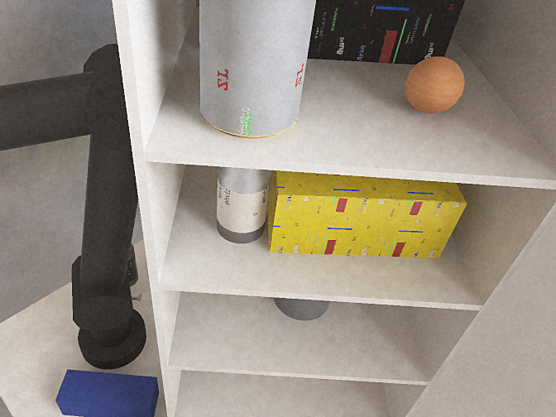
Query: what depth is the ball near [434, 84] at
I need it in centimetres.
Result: 33.9
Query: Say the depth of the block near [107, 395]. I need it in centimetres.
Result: 67.5
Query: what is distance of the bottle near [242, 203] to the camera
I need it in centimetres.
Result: 39.6
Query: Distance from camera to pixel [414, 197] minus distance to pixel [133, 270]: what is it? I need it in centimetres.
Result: -47.8
